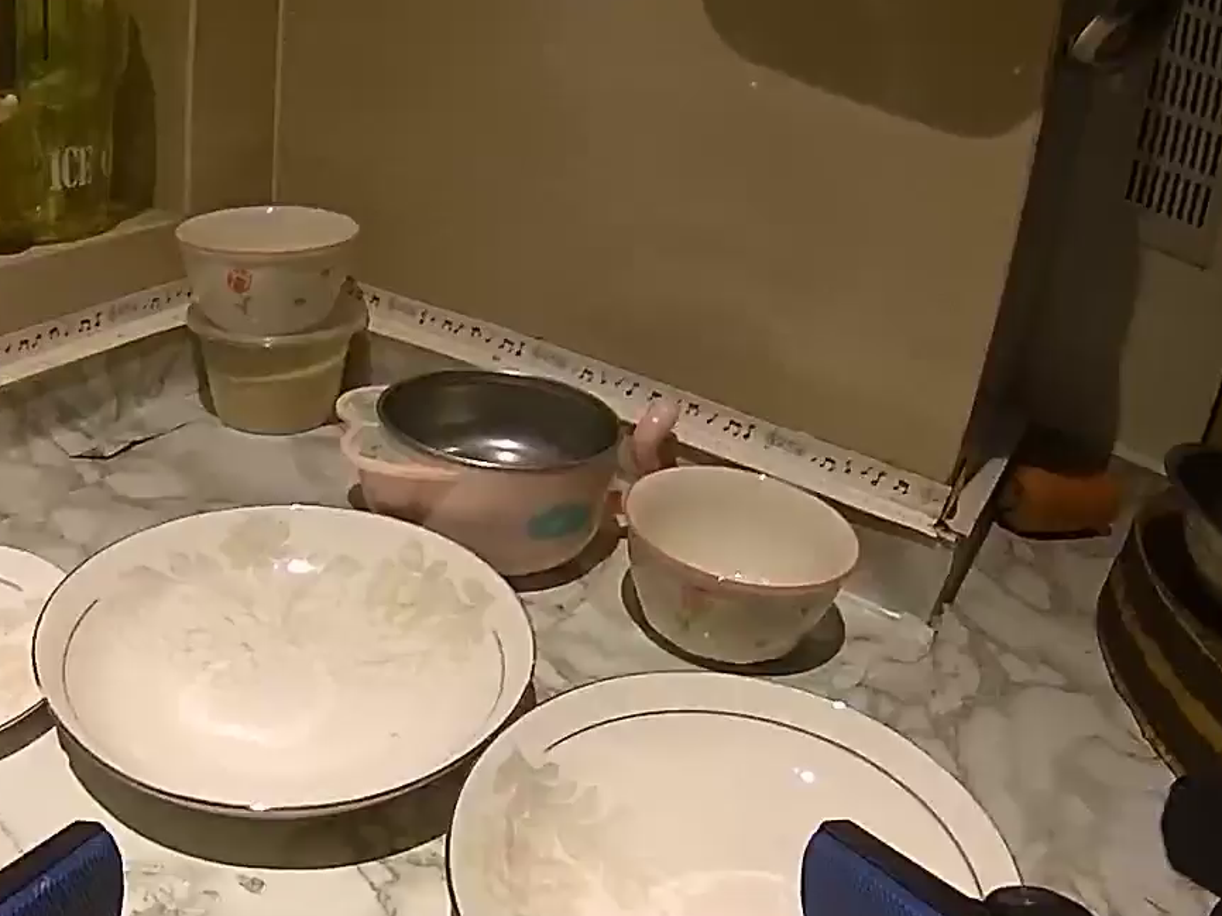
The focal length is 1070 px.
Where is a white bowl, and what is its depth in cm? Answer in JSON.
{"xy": [260, 264], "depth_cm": 57.9}
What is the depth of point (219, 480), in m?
0.604
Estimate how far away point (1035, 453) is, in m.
0.645
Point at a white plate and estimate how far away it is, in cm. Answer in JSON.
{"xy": [291, 659], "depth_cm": 46.0}
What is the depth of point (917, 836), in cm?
37.2
